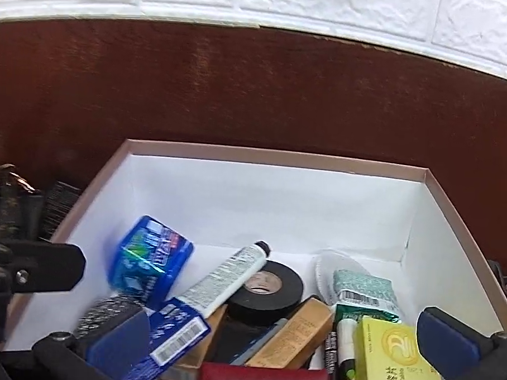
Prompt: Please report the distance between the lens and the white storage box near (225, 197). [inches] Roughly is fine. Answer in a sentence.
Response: The estimated depth of the white storage box near (225, 197) from the camera is 17 in.

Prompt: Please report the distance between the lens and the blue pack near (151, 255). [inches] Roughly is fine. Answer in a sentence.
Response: The estimated depth of the blue pack near (151, 255) from the camera is 13 in.

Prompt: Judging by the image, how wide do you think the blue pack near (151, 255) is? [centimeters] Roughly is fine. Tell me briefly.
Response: The width of the blue pack near (151, 255) is 6 cm.

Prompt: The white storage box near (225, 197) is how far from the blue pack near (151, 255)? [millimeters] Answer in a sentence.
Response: Measured point to point, the blue pack near (151, 255) and the white storage box near (225, 197) are 109 mm apart.

